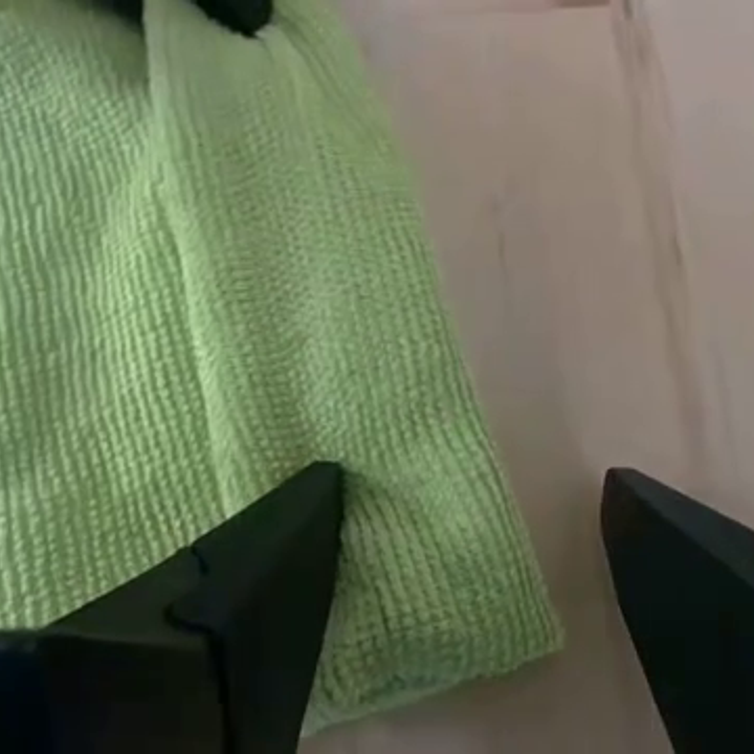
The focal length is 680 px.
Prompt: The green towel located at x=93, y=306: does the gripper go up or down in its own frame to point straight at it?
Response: Up

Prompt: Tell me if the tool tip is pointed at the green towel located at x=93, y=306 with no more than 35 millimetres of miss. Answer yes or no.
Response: No

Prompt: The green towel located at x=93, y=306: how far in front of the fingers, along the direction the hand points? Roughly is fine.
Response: 13 millimetres

